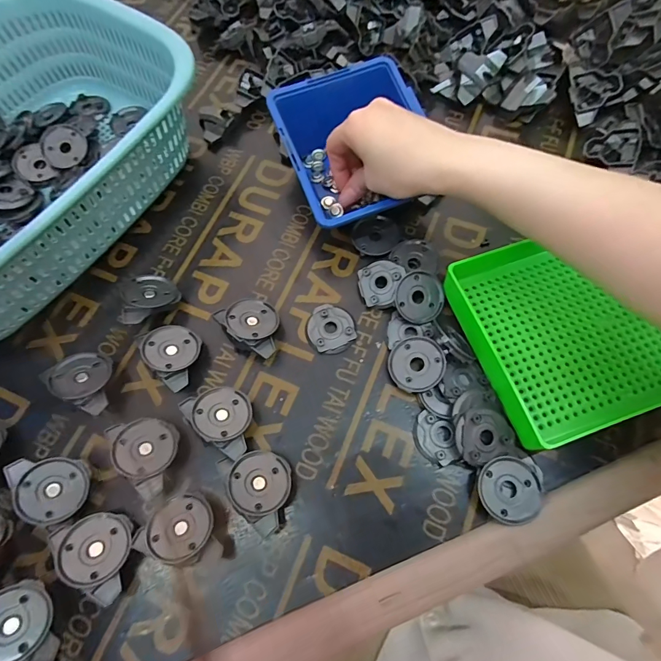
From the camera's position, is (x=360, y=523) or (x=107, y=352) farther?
(x=107, y=352)

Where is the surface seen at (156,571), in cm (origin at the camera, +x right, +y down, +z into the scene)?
(-12.0, 16.6, 27.2)

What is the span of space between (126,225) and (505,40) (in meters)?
0.43

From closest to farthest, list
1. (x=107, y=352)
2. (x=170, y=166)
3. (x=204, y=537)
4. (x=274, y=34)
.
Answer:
(x=204, y=537), (x=107, y=352), (x=170, y=166), (x=274, y=34)

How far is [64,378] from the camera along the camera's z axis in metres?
0.30

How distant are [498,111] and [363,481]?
39.5cm

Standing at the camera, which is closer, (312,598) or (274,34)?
(312,598)

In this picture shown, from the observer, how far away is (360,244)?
355 mm

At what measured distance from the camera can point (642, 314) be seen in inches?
9.39

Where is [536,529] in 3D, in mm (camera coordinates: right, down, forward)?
(136, 132, 261)

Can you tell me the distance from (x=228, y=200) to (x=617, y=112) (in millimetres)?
387

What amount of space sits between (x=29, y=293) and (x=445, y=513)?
357mm

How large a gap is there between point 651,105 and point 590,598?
1.524 ft

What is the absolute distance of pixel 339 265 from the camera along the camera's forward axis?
0.36 metres

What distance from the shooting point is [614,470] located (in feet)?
0.89

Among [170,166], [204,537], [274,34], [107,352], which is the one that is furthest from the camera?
[274,34]

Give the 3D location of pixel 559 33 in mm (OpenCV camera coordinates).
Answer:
(238, -309, 409)

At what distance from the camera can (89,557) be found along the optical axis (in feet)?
0.85

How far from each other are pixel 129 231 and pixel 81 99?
18.4 cm

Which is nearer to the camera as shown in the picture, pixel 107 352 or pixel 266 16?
pixel 107 352

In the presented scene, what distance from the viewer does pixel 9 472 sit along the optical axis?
271 mm

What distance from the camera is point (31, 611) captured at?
255 millimetres

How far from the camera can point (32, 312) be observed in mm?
327
